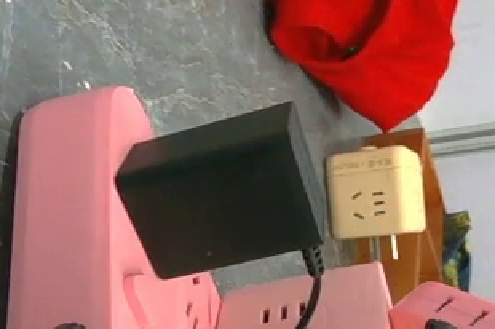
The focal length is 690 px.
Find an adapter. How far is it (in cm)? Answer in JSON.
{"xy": [377, 200], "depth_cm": 45.5}
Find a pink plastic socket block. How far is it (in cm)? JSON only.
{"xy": [85, 280], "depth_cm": 17.2}
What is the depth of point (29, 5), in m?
0.21
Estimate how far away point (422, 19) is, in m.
0.50
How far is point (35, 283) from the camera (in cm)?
17.7
